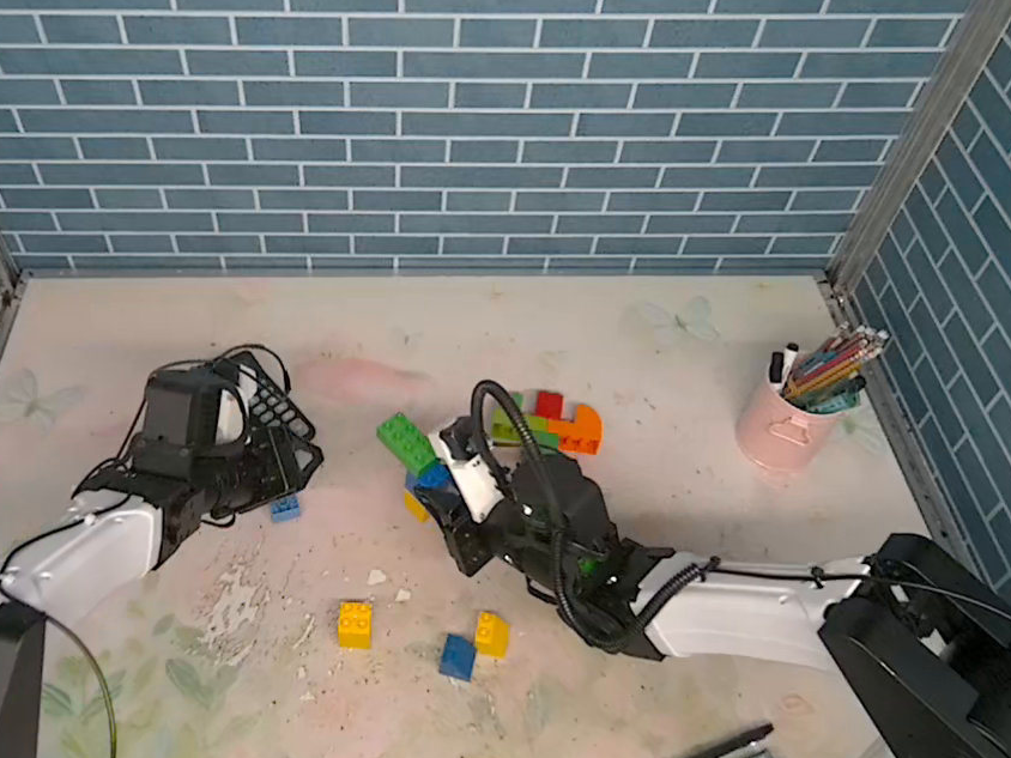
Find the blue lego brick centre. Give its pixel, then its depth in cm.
(459, 656), 87.3 cm
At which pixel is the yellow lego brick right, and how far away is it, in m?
(492, 638), 0.891 m
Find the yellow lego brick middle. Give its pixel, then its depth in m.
(353, 629), 0.876 m
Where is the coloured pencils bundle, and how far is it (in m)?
(827, 380), 0.968 m
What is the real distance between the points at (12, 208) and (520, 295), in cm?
69.8
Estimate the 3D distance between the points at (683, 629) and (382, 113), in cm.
69.2
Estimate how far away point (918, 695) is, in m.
0.464
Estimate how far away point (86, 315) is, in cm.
119.0
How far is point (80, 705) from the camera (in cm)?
86.1
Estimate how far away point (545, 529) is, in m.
0.701
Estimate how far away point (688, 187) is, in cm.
116.2
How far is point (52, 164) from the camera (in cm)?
112.2
